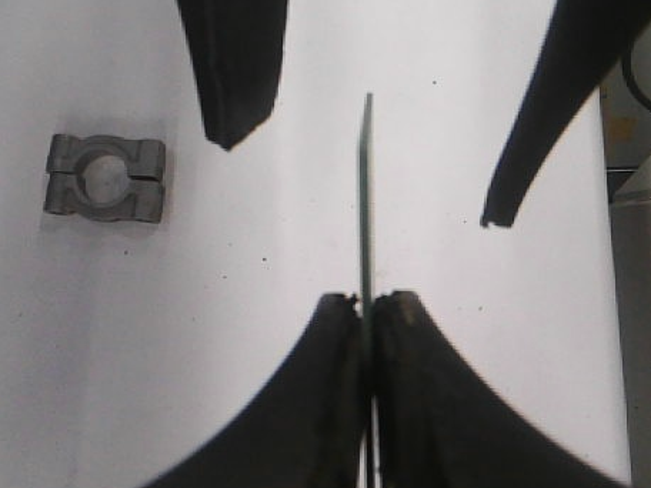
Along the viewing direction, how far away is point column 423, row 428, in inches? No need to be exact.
Looks like 3 inches.
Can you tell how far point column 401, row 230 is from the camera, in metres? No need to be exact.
About 0.33 metres.
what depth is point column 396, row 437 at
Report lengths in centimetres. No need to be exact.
Point column 396, row 437 sits about 9 centimetres away.
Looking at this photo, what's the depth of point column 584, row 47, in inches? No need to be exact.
Looks like 4 inches.
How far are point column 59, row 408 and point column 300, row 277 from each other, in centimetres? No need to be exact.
Somewhere around 12 centimetres.
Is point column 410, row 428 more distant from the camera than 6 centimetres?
yes
